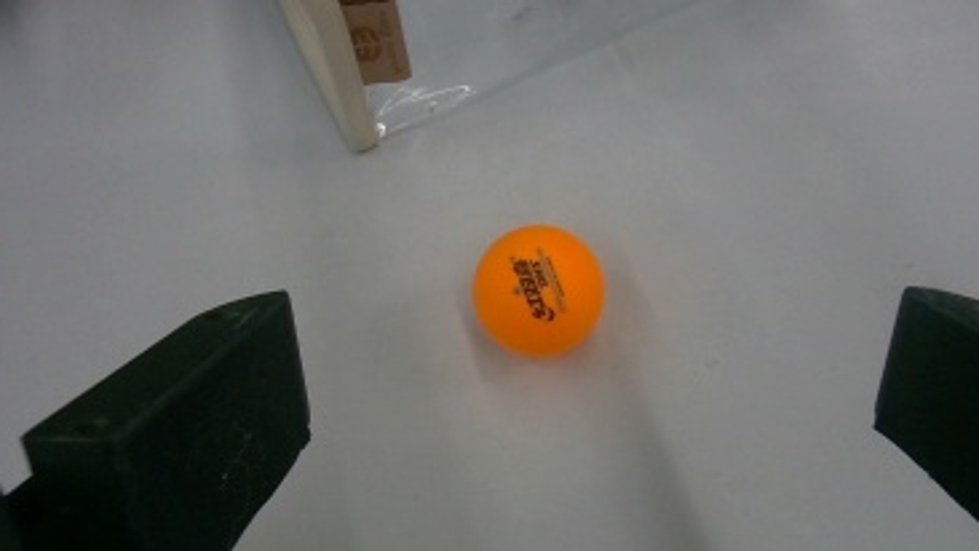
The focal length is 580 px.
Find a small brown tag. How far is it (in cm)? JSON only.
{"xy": [373, 57], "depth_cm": 19.6}
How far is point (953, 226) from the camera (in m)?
0.204
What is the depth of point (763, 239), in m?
0.204
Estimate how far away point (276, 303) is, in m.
0.081
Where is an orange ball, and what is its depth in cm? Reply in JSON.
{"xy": [536, 284], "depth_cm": 15.9}
